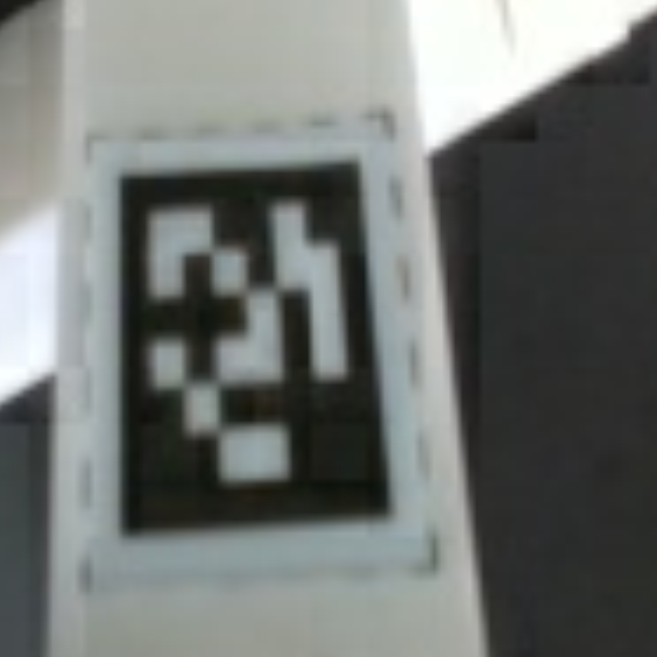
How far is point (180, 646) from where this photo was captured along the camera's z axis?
0.249 feet

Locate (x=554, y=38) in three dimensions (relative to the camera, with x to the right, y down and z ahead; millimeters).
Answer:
(32, -23, 169)

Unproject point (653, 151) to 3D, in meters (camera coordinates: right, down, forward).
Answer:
(0.062, -0.019, 0.226)

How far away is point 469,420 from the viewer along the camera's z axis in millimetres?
259

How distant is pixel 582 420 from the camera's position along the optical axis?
26.2 cm

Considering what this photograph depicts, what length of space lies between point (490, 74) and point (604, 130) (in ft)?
0.19

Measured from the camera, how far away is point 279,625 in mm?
77

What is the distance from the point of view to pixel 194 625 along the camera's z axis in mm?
76

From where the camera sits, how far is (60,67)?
184mm

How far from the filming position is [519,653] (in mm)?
306

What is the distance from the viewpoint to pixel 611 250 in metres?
0.24

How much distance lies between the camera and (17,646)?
0.28 metres

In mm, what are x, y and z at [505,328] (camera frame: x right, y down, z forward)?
(38, 0, 245)
